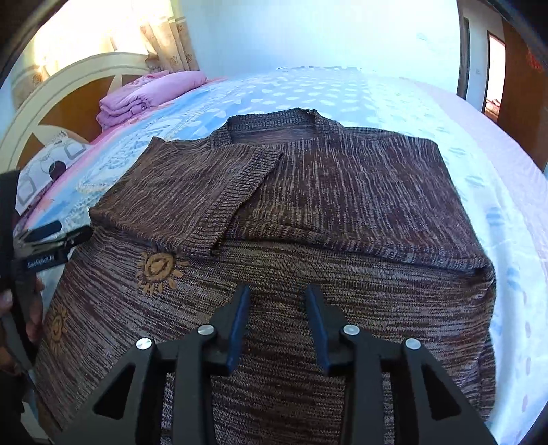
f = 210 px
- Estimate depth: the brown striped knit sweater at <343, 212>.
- 5.8 inches
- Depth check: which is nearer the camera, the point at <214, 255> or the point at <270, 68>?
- The point at <214, 255>
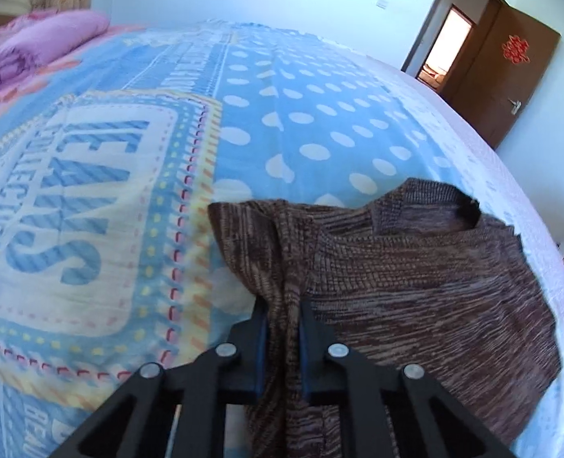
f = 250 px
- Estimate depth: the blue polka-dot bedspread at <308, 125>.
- 10.6 inches
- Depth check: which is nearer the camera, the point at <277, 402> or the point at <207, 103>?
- The point at <277, 402>
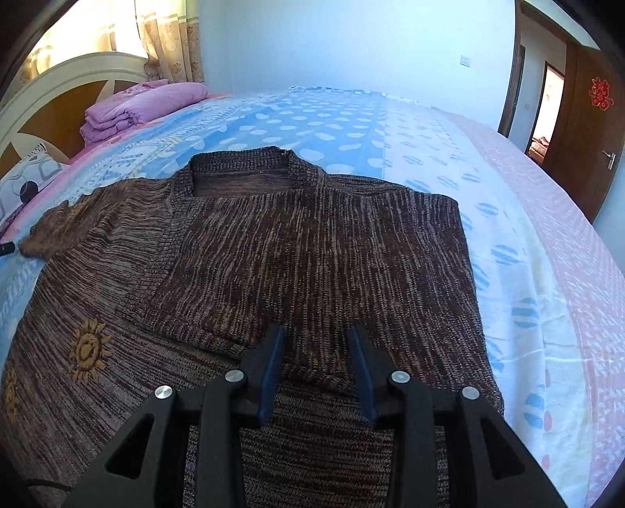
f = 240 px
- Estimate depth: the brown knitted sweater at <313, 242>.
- 6.3 inches
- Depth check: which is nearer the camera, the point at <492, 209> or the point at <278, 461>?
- The point at <278, 461>
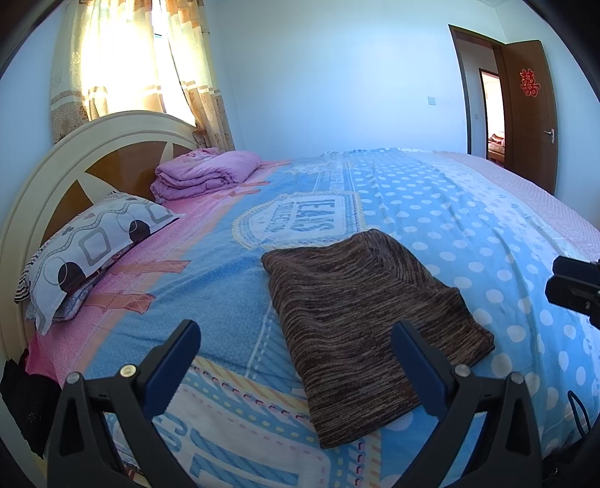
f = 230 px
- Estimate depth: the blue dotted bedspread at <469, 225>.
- 15.0 inches
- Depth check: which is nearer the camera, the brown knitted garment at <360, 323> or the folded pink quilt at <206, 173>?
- The brown knitted garment
